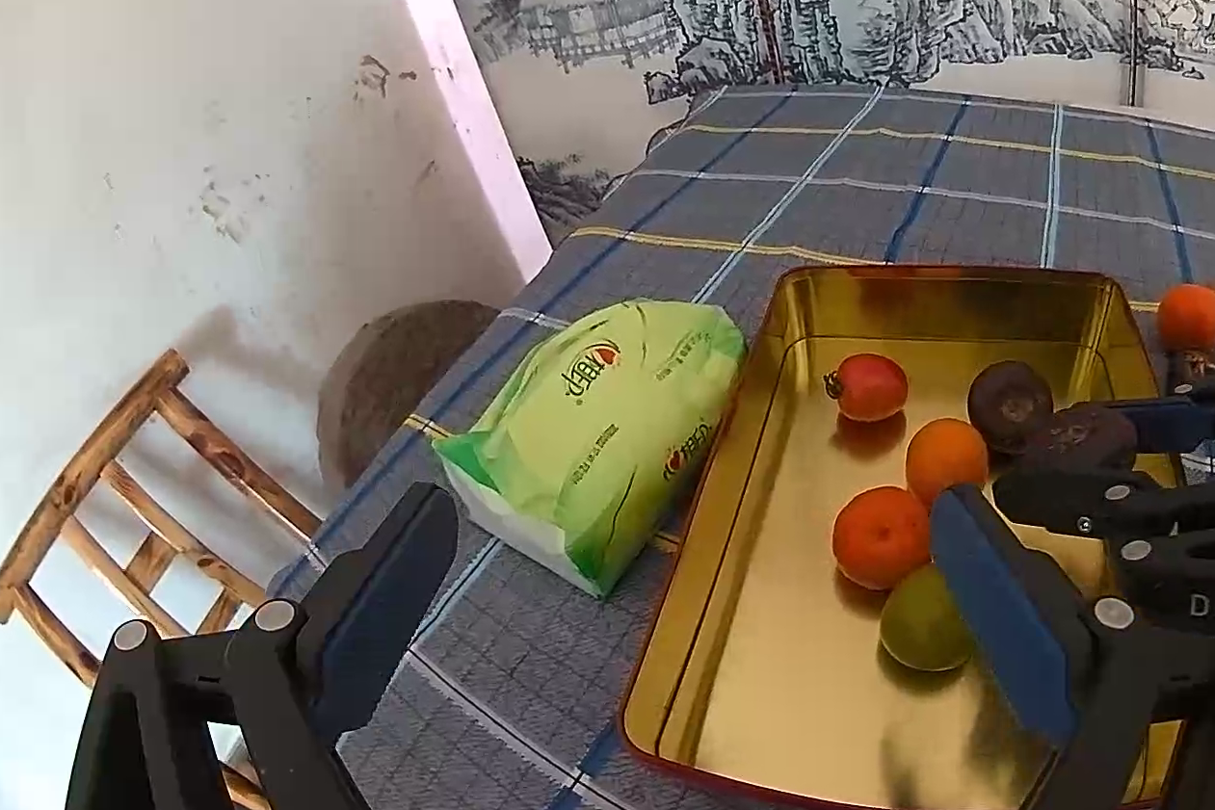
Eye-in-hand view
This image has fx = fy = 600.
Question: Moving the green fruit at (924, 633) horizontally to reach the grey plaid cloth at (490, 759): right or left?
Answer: left

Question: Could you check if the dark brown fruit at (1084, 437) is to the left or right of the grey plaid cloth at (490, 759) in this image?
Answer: right

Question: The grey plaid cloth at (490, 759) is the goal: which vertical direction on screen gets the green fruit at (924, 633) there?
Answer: down

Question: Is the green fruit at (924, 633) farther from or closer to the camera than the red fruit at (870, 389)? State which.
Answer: closer

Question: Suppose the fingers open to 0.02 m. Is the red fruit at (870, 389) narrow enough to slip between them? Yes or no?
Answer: no

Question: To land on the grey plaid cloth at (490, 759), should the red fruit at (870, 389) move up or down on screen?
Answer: down

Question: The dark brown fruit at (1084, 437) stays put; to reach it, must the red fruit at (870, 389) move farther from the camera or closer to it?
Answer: closer

